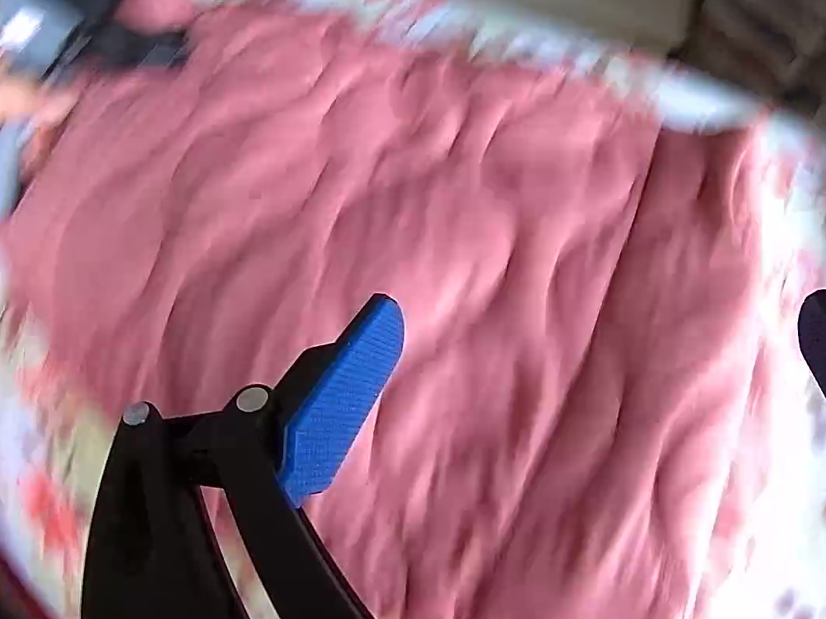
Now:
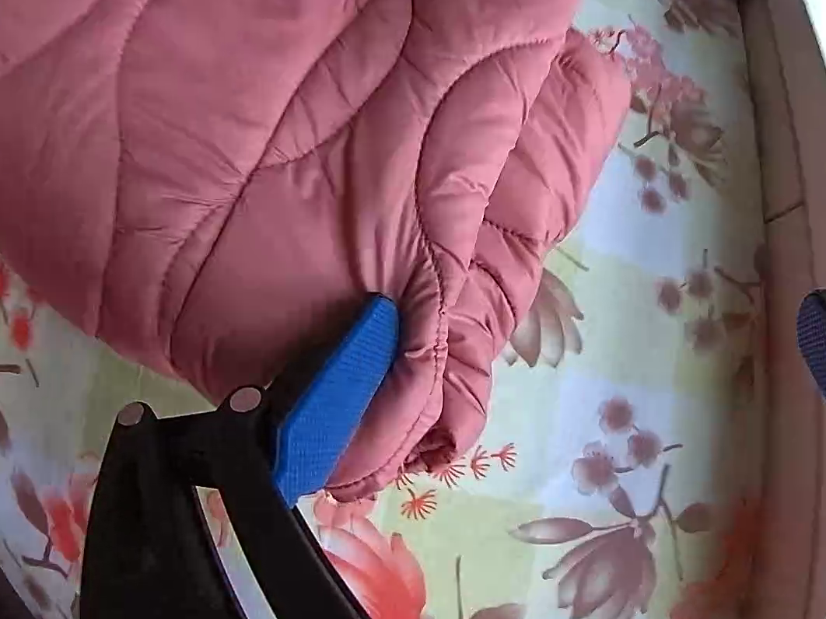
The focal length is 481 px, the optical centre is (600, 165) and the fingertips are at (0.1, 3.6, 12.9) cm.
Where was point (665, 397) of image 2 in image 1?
[822, 586]
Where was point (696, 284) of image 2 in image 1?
out of view
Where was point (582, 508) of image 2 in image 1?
out of view
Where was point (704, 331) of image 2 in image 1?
out of view
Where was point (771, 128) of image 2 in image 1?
out of view
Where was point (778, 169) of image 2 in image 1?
out of view
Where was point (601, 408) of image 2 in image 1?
[776, 600]
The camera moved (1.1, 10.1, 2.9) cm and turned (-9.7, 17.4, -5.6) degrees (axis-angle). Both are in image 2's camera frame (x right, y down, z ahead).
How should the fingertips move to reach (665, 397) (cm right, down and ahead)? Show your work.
Match in image 1: (822, 586)
Lens distortion: too large to triangulate
Depth by eye ≈ 20.1 cm
Right of the camera ≈ 3.0 cm
Down from the camera ≈ 10.7 cm
From the fingertips = (right, down, depth) - fingertips = (3.0, 10.7, 20.1) - (0.1, 3.6, 12.9) = (2.9, 7.1, 7.2) cm
Between the fingers? no
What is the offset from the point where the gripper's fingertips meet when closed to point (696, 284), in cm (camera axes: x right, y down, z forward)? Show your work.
Match in image 1: out of view, so can't triangulate
Depth by eye ≈ 23.8 cm
Right of the camera ≈ 4.9 cm
Down from the camera ≈ 6.1 cm
From the fingertips = (right, down, depth) - fingertips = (4.9, 6.1, 23.8) - (0.1, 3.6, 12.9) = (4.8, 2.5, 10.9) cm
Between the fingers? no
